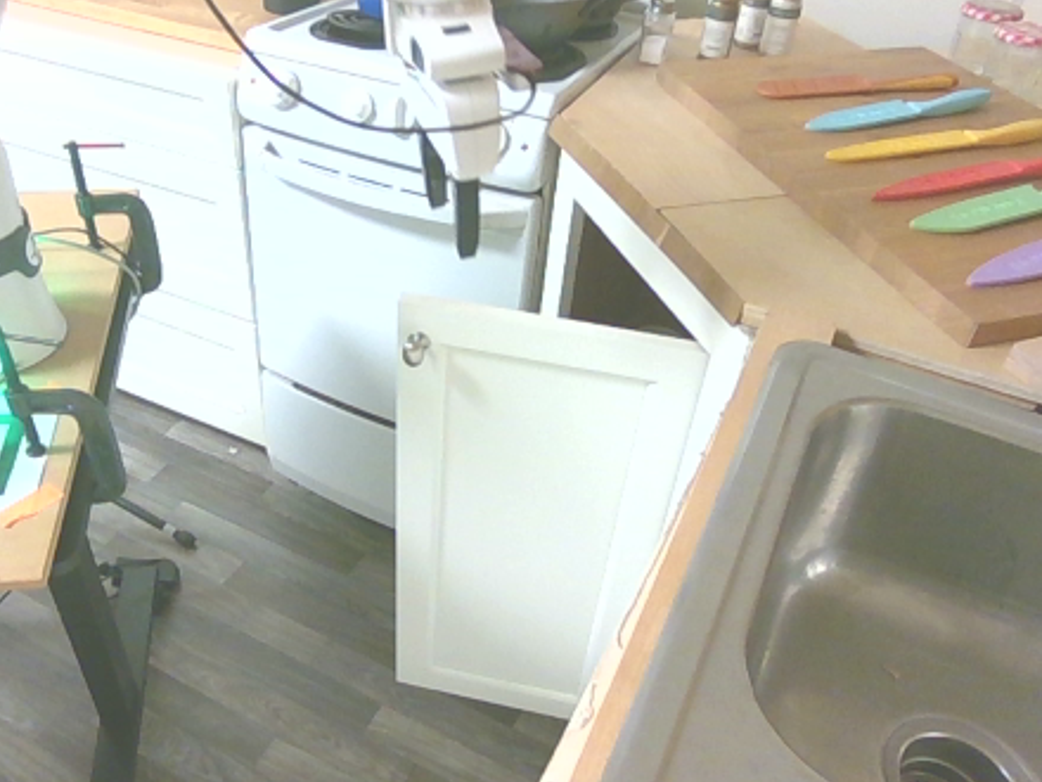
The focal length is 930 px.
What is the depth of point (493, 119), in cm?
73.0
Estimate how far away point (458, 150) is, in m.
0.736
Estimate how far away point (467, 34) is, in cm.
71.8
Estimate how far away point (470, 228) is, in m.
0.839
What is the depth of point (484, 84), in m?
0.722
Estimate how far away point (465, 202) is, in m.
0.815
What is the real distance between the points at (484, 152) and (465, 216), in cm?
9.4
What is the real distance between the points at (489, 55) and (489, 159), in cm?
8.0
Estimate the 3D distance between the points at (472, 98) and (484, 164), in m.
0.054
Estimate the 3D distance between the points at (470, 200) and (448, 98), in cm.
11.7
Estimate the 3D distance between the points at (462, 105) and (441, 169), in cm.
17.9
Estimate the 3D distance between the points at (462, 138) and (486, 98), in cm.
3.5
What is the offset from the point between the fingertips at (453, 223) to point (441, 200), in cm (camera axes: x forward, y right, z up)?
2.8, -1.1, 2.8
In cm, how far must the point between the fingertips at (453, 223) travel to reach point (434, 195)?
4.3
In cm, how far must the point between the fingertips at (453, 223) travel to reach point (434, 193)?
4.4
